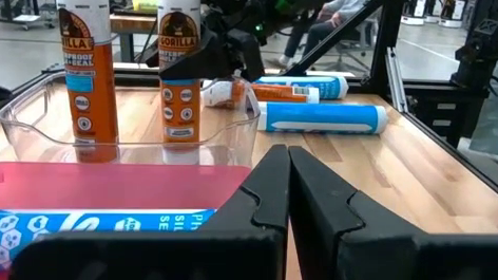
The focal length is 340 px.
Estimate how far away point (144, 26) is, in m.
1.731
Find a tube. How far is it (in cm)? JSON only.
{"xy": [357, 118], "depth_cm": 58.2}
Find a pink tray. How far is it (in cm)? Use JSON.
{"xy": [4, 185], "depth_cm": 32.1}
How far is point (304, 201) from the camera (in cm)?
8.0
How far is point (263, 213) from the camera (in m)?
0.063
